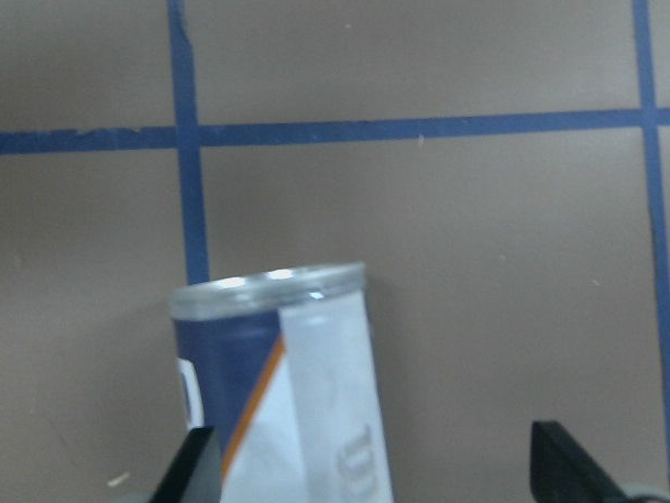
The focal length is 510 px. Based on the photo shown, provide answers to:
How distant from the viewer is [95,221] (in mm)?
216

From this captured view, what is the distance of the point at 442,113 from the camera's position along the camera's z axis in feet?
0.82

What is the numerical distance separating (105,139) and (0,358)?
0.328ft

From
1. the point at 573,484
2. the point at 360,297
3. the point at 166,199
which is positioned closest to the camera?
the point at 573,484

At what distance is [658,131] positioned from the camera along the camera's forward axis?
0.27 meters

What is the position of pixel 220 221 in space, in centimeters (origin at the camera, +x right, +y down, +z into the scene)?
(-5.1, -1.3, 22.6)

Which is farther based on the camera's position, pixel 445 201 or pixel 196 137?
pixel 445 201

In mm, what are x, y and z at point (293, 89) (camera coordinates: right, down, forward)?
(-19, -74, 234)

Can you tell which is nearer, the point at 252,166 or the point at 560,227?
the point at 252,166

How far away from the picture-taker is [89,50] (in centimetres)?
21.6

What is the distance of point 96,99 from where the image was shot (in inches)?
8.53

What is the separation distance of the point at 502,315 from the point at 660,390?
101mm

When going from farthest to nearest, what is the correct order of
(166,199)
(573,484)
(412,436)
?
1. (412,436)
2. (166,199)
3. (573,484)

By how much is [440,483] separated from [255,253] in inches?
5.57

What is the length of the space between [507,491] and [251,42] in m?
0.25

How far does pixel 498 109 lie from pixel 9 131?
0.728ft

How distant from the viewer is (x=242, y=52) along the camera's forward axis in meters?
0.23

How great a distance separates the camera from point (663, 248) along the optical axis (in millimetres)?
271

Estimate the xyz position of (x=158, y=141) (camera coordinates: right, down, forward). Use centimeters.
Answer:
(-7.6, -4.8, 22.1)

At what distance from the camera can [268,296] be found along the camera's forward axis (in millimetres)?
175

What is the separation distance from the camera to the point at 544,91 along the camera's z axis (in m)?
0.26

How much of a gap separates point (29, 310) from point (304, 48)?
0.17 meters

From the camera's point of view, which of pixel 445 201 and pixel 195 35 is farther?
pixel 445 201
